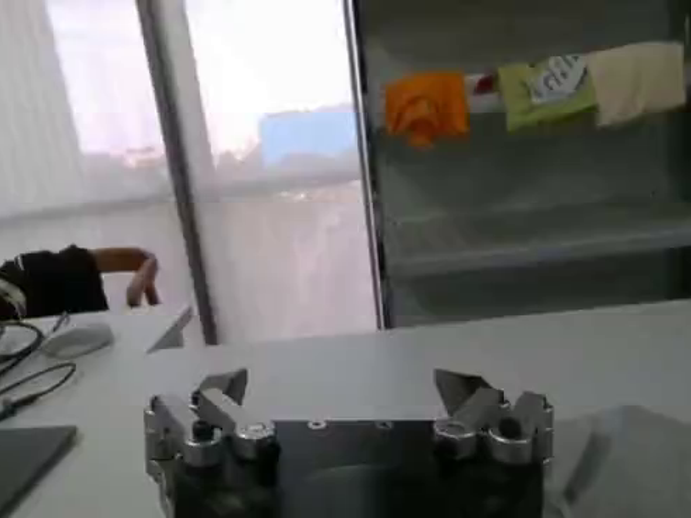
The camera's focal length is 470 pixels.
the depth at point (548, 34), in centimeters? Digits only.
139.9

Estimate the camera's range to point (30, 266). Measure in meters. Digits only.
1.493

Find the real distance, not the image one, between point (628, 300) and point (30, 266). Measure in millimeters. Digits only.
1968

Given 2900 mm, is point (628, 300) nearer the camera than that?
Yes.

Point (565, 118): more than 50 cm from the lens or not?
Yes.

